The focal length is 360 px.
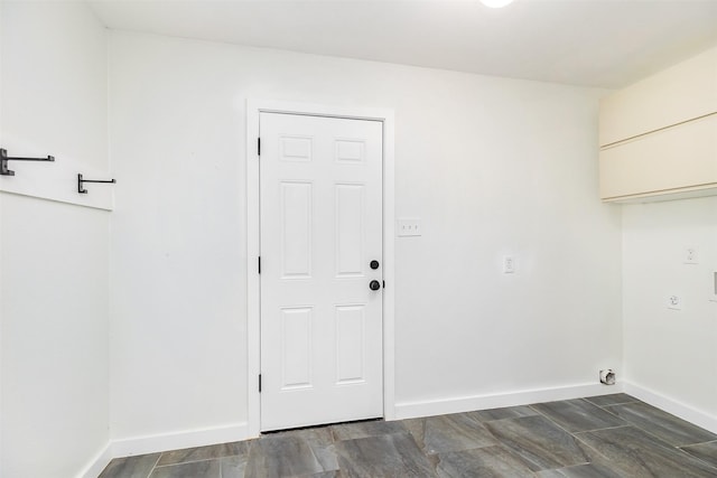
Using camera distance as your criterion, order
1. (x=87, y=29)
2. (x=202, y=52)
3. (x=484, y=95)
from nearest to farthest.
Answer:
(x=87, y=29)
(x=202, y=52)
(x=484, y=95)

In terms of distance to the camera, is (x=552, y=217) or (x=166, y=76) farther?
(x=552, y=217)

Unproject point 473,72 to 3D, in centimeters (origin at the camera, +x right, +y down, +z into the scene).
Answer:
(84, -122, 265)

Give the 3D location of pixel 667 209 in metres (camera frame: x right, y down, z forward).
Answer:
(2.26, -0.21, 2.67)

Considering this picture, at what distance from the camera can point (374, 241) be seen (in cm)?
250

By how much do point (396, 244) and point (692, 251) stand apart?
2.04 meters

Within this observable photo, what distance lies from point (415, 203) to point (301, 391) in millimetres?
1485

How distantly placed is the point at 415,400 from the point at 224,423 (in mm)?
1272

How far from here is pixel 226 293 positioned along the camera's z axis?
2270 millimetres

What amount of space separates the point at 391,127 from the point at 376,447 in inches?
81.1

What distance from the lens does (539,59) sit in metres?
2.46

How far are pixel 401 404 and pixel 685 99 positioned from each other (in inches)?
104

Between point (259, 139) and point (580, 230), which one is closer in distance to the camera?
point (259, 139)

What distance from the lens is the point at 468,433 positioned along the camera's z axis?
236cm

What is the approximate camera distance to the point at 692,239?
2.50 meters

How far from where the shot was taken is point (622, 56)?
7.91 ft

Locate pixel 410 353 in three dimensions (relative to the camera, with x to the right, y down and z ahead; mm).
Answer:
(368, 807, 2566)

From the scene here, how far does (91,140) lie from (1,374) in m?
1.20

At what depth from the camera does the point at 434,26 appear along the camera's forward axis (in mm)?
2062

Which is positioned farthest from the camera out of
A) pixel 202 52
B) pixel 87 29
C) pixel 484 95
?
pixel 484 95

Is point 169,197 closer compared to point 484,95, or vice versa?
point 169,197

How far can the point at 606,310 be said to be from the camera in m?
2.94

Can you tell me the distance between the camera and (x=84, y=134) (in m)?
1.86
